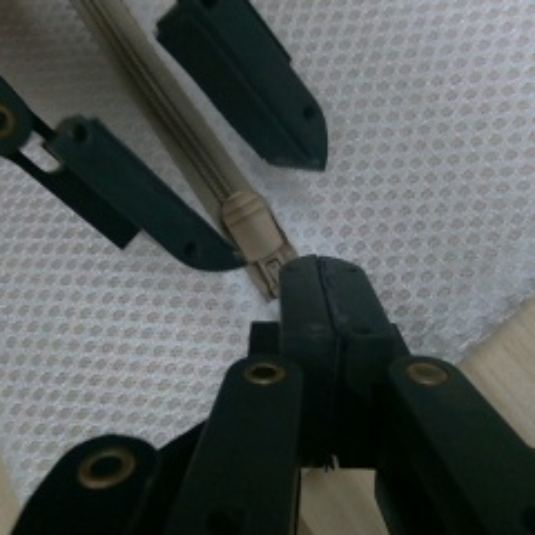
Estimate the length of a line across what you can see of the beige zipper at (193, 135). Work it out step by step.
Physical size ~ 1.0 cm
Edge pixels: (172, 150), (208, 127)
Size in the image = sqrt((208 - 172)**2 + (150 - 127)**2) = 43 px
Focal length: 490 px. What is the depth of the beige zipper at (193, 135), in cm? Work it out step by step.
Distance from the camera = focal length * physical size / size in the image = 490 * 1.0 / 43 = 11.4 cm
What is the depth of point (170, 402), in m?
0.107
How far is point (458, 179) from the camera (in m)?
0.111
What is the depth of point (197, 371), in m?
0.107
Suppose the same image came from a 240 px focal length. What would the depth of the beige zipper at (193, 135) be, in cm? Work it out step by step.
Distance from the camera = focal length * physical size / size in the image = 240 * 1.0 / 43 = 5.6 cm
